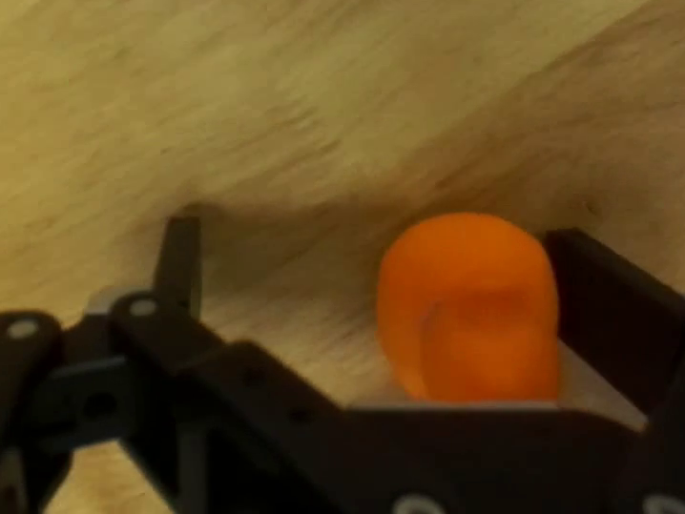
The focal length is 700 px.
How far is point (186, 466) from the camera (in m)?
0.10
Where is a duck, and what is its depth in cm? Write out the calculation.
Position in the image: (465, 295)
Edge pixels: (376, 309), (557, 305)
Span in pixels = sqrt((557 - 376)^2 + (309 - 305)^2) = 181 px
Physical span ≈ 3.6 cm
Depth = focal length * physical span / span in pixels = 700 * 3.6 / 181 = 13.9 cm
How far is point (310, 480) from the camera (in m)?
0.07
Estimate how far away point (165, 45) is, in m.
0.16
